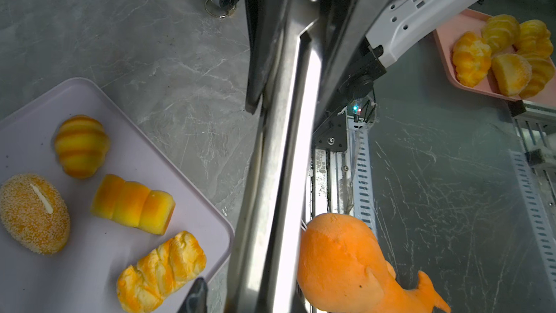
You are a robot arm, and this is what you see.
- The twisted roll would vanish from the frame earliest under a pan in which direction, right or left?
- Right
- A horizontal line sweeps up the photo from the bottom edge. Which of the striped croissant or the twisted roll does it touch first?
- The twisted roll
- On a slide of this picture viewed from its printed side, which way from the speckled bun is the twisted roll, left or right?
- Right
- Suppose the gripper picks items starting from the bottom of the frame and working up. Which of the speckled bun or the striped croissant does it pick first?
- The speckled bun
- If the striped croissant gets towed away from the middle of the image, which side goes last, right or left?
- Right
